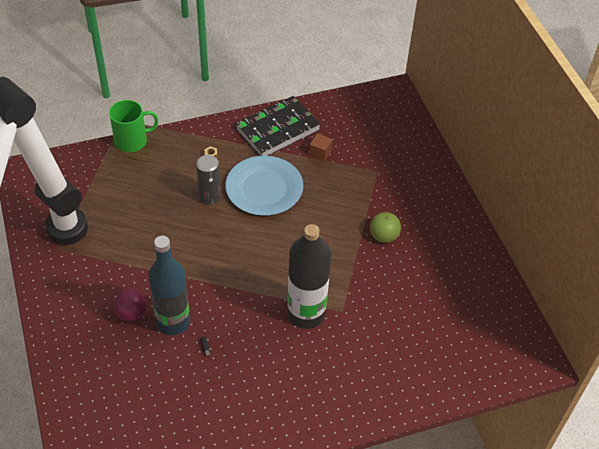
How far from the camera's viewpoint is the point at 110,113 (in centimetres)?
238.2

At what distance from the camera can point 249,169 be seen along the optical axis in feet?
7.900

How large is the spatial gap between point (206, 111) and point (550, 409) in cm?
180.9

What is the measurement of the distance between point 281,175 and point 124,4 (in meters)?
1.809

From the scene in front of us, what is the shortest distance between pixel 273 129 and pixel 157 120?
0.988 ft

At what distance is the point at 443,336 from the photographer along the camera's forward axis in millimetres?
2135

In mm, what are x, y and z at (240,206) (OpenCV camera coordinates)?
(-144, -43, 2325)

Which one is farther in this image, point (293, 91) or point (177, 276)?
point (293, 91)

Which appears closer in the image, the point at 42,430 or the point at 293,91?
the point at 42,430

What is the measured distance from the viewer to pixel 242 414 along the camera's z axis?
2.003 meters

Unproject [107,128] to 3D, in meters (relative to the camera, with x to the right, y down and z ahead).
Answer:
(-0.704, -0.353, 3.468)

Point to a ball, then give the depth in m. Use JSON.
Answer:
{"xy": [129, 304], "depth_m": 2.082}

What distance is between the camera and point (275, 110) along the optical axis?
252.0cm

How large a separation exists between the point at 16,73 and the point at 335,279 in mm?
1961

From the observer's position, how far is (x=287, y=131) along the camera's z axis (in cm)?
247.5

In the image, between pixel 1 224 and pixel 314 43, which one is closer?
pixel 1 224

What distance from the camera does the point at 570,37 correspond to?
3855mm

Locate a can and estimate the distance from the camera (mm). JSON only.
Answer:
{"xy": [208, 179], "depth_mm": 2265}

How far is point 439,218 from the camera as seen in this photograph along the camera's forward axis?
7.685 ft
